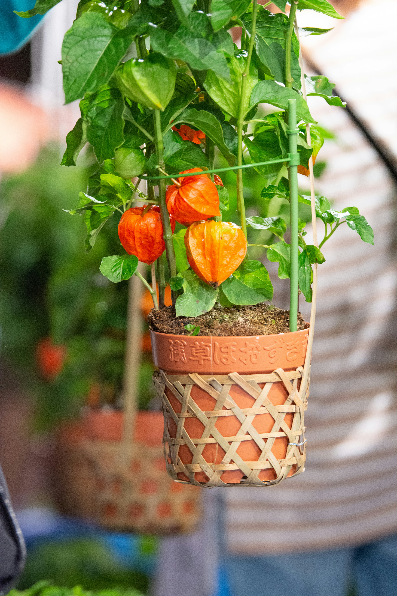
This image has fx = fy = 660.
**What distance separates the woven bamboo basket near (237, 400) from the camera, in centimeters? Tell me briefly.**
61.1 centimetres from the camera.

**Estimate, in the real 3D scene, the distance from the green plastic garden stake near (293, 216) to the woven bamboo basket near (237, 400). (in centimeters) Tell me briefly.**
approx 18.1 centimetres

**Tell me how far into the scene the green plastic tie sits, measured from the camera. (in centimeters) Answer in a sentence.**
I'd say 57.1 centimetres.

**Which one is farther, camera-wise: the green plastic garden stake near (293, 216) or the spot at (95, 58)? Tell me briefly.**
Farther: the green plastic garden stake near (293, 216)

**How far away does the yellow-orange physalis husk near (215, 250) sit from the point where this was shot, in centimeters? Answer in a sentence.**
It's 59.2 centimetres away.

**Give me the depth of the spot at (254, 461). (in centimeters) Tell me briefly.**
61.9 centimetres, roughly.

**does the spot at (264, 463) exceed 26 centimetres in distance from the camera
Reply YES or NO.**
YES

